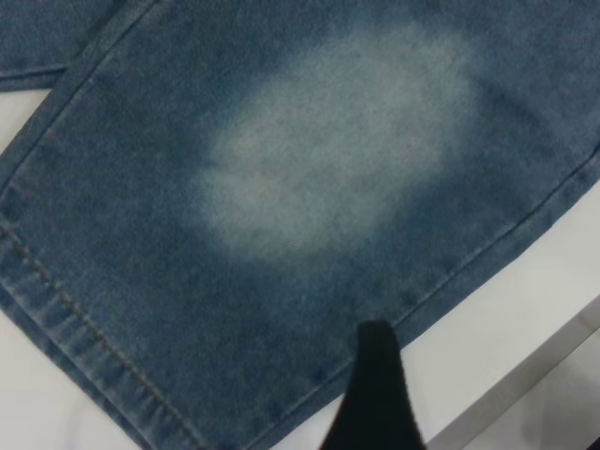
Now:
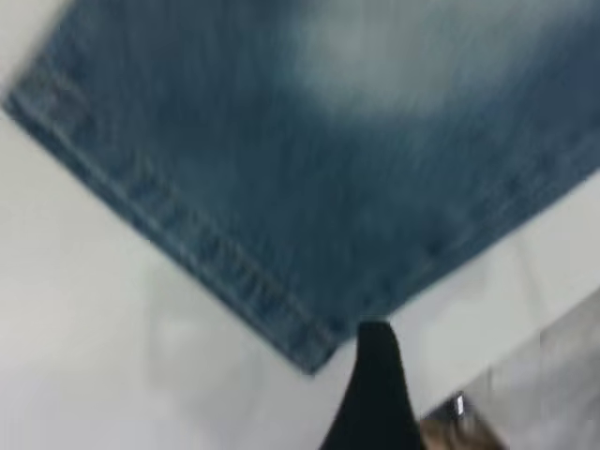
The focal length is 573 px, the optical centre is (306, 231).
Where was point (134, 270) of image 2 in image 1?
[54, 371]
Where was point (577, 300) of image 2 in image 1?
[447, 417]
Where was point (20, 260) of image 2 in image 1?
out of view
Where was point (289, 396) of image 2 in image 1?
out of view
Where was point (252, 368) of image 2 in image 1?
out of view
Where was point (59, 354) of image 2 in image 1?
out of view
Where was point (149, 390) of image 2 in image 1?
out of view
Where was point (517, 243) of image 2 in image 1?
hidden
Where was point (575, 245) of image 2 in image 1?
[444, 368]
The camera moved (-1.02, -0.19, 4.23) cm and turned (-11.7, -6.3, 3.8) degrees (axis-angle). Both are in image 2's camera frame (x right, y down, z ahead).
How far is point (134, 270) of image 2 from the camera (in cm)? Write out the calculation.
Same point in image 1: (54, 371)
Lens distortion: small
With the camera's turn undone = (54, 371) rotated by (11.7, 6.3, -3.8) degrees = (138, 261)
Shift in y = 261 - 270 = -9 px, too small to triangulate
Depth ≈ 24.1 cm
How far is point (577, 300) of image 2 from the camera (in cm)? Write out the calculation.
Same point in image 1: (447, 417)
Lens distortion: small
With the camera's turn undone = (447, 417) rotated by (11.7, 6.3, -3.8) degrees = (517, 287)
Shift in x = 517 - 577 = -60 px
Pixels from centre = 517 - 306 = 211 px
Depth = (focal length * move right - pixels from centre * move ahead) / shift = (573 * (-1.02) - 211 * 4.23) / (-60) = (-584.46 - 892.53) / (-60) = -1476.99 / (-60) = 24.6 cm
